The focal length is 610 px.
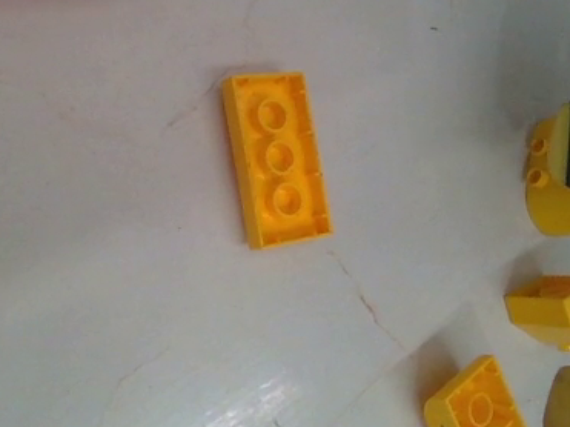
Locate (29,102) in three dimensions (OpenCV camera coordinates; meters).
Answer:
(-0.084, -0.037, 0.191)

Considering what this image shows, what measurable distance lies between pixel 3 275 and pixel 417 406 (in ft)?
0.573

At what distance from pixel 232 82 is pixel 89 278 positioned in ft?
0.280

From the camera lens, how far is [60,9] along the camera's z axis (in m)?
0.199

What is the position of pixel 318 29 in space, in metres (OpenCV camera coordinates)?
(0.014, -0.078, 0.254)

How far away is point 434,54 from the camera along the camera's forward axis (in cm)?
28.7

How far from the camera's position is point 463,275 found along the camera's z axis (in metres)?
0.284

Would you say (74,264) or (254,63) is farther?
(254,63)

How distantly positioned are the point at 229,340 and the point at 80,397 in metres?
0.055

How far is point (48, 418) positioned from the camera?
0.187 m

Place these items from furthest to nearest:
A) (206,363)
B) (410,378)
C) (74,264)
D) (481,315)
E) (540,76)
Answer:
(540,76) → (481,315) → (410,378) → (206,363) → (74,264)

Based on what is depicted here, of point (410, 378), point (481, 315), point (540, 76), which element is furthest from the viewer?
point (540, 76)

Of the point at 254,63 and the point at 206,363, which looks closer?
the point at 206,363

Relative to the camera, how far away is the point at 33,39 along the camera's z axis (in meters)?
0.193

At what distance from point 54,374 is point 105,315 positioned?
0.078 ft

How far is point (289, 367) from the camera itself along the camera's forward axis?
23.3 cm

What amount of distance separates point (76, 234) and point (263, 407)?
9.4 centimetres

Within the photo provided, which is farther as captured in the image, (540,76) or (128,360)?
(540,76)

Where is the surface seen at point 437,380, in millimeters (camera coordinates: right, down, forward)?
(65, 71, 270)

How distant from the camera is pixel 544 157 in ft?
1.001

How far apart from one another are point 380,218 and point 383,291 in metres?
0.030

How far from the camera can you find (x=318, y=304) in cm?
24.2

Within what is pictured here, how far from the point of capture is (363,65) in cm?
26.5
